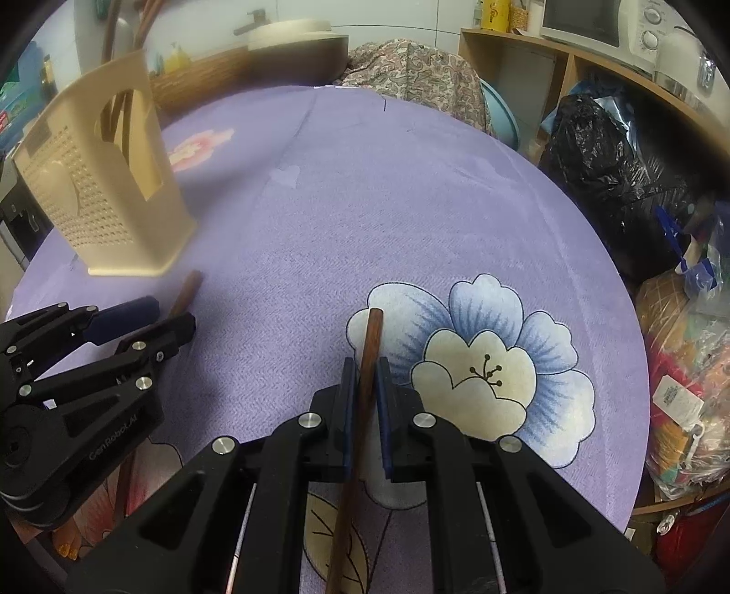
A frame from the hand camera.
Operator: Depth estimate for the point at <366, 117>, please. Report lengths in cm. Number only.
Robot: 30.8
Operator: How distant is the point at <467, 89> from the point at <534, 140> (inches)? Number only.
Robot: 13.2
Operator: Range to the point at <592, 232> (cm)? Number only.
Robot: 18.6
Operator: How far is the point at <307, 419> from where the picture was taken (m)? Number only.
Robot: 0.074
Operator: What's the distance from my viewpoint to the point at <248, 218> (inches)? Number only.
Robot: 7.7
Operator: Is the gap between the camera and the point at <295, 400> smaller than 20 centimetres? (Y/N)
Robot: Y.
